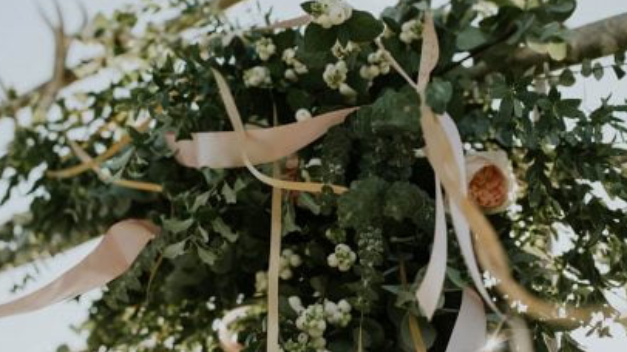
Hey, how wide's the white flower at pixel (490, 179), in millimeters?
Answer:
71
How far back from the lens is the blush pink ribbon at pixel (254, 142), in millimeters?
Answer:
832
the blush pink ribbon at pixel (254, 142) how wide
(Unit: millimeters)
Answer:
42
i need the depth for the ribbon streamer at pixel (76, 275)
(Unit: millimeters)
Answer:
896
